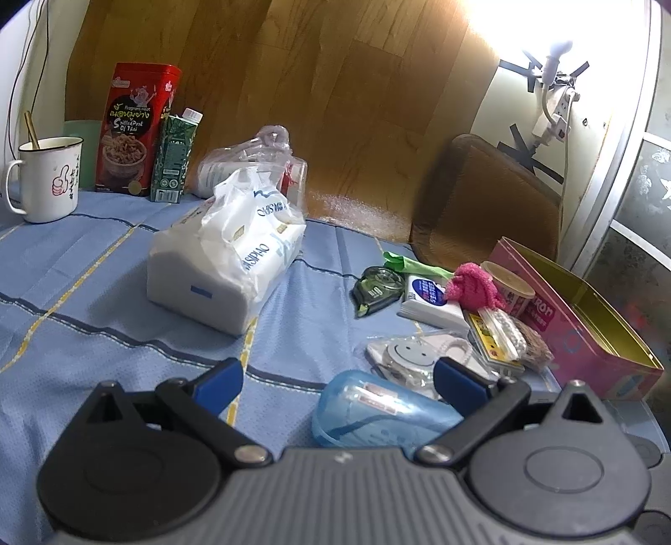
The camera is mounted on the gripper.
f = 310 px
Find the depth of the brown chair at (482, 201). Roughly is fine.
53 centimeters
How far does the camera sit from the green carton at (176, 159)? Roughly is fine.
34 centimeters
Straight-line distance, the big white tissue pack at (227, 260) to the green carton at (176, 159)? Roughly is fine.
26 centimeters
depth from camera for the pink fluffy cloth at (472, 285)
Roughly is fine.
33 centimeters
